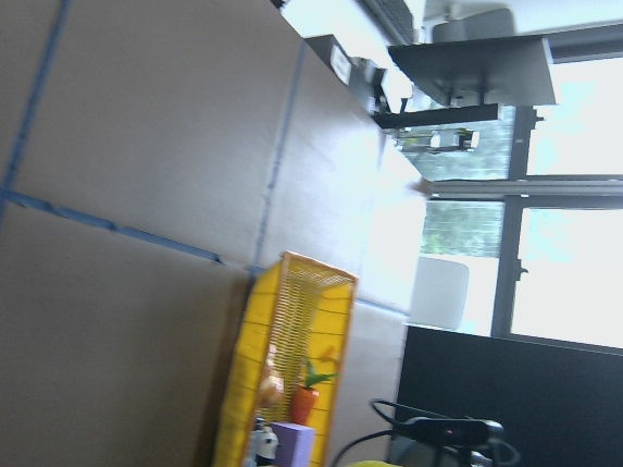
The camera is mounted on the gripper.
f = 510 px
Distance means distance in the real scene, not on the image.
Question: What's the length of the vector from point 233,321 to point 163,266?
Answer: 13.0 cm

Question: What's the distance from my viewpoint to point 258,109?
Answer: 65.6 cm

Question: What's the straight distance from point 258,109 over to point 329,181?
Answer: 18.3 cm

